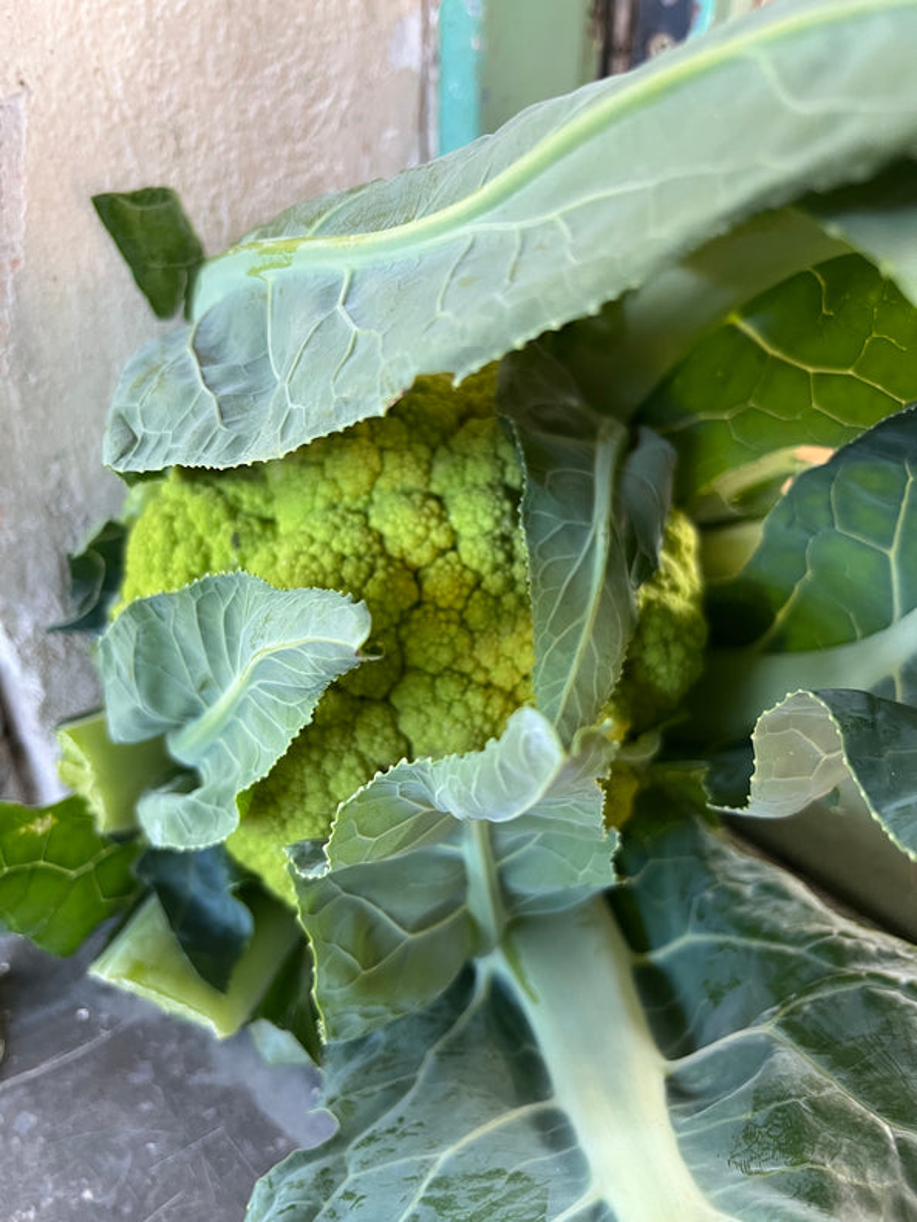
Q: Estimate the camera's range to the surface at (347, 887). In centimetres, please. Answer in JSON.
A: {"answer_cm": 33.9}
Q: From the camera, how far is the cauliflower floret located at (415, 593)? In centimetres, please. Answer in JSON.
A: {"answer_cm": 35.1}
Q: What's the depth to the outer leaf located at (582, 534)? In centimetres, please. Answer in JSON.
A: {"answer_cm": 33.1}
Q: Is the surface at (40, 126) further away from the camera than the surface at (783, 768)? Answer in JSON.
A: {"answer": true}
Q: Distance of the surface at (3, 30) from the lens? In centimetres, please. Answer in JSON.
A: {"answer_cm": 35.6}
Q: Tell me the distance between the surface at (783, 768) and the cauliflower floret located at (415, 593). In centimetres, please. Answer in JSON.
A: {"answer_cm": 10.9}
